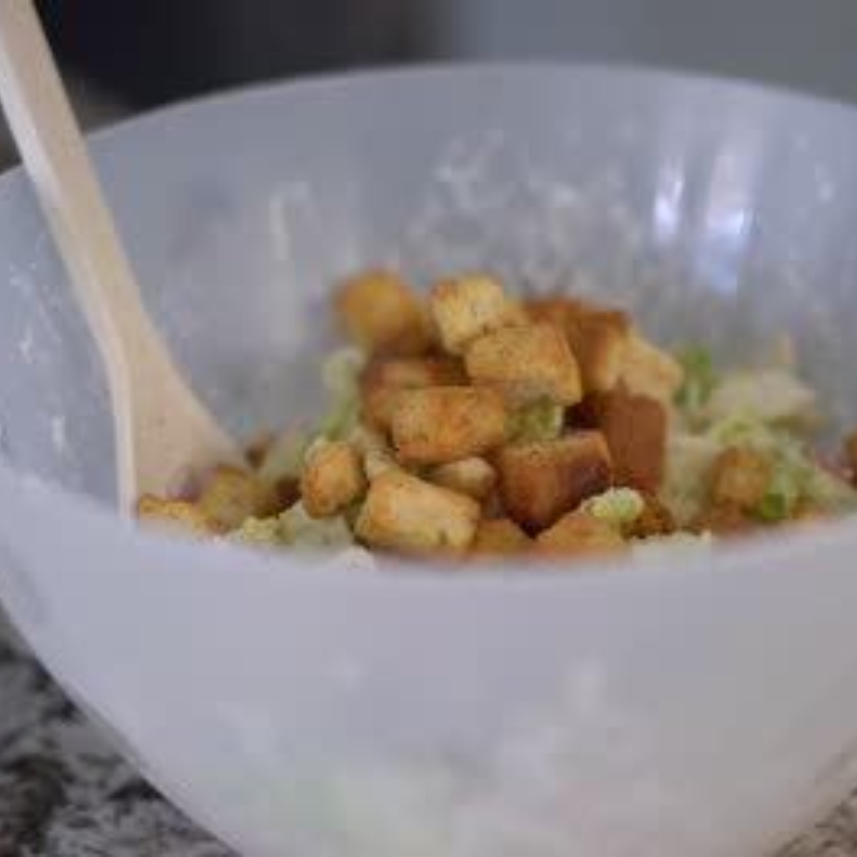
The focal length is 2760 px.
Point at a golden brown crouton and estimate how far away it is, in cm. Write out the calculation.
Location: (417, 517)
Edge pixels: (361, 508), (475, 527)
Size in the image = √((475 - 361)² + (527 - 508)²) = 116 px
Real size ≈ 2.4 cm
Distance = focal length · real size / size in the image = 2760 · 2.4 / 116 = 57.1 cm
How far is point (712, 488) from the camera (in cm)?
62.1
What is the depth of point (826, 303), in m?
0.674
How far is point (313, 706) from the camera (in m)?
0.500
